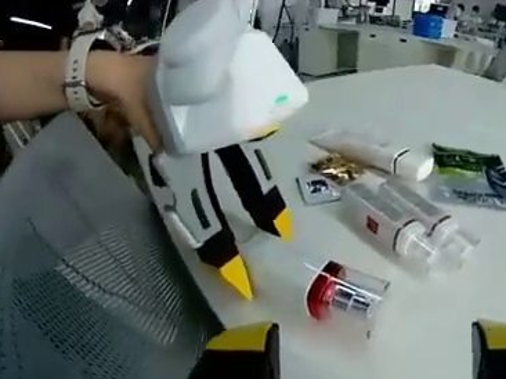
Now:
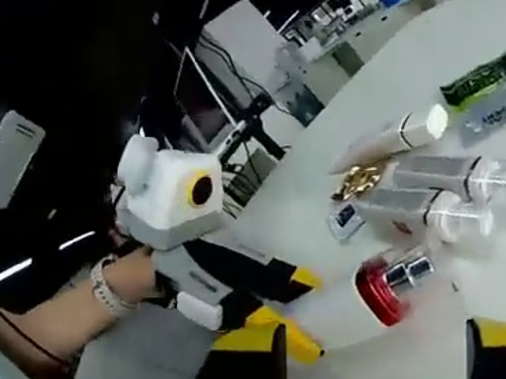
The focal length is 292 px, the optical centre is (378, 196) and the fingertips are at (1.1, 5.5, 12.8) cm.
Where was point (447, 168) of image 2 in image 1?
[424, 207]
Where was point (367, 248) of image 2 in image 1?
[330, 222]
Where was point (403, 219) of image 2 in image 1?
[379, 221]
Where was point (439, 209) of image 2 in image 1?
[409, 232]
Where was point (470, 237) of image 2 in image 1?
[417, 259]
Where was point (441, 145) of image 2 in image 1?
[417, 187]
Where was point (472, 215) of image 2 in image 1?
[428, 247]
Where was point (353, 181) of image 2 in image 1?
[331, 163]
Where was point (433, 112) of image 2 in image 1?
[427, 162]
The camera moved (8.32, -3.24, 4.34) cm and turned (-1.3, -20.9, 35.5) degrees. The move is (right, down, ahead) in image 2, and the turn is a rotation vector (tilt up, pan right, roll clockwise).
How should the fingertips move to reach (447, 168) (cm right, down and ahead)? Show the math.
Same point in image 1: (424, 207)
Lens distortion: small
With the camera's turn undone = (424, 207) rotated by (1.3, 20.9, -35.5) degrees = (533, 134)
Parallax in x = 533 − 447 = 86 px
Pixels from centre = 533 − 378 = 155 px
Depth = (focal length × move right − pixels from centre × move ahead) ÷ parallax = (292 × 8.32 − 155 × 4.34) ÷ 86 = (2429.44 − 672.7) ÷ 86 = 1756.74 ÷ 86 = 20.4 cm
Right of the camera ≈ 5.0 cm
Down from the camera ≈ -2.0 cm
From the fingertips = (right, down, depth) − fingertips = (5.0, -2.0, 20.4) − (1.1, 5.5, 12.8) = (3.9, -7.5, 7.6) cm
Between the fingers? no
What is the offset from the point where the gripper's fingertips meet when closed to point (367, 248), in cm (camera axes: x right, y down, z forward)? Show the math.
Same point in image 1: (330, 222)
Lens distortion: small
With the camera's turn undone = (330, 222) rotated by (1.3, 20.9, -35.5) degrees = (454, 207)
Parallax in x = 454 − 367 = 87 px
Pixels from centre = 454 − 378 = 76 px
Depth = (focal length × move right − pixels from centre × move ahead) ÷ parallax = (292 × 8.32 − 76 × 4.34) ÷ 87 = (2429.44 − 329.84) ÷ 87 = 2099.6 ÷ 87 = 24.1 cm
Right of the camera = (x − centre x) × depth ÷ focal length = (367 − 378) × 24.1 ÷ 292 = -0.9 cm
Down from the camera = (y − centre y) × depth ÷ focal length = (248 − 196) × 24.1 ÷ 292 = 4.3 cm
From the fingertips = (right, down, depth) − fingertips = (-0.9, 4.3, 24.1) − (1.1, 5.5, 12.8) = (-2.0, -1.2, 11.3) cm
Between the fingers? no
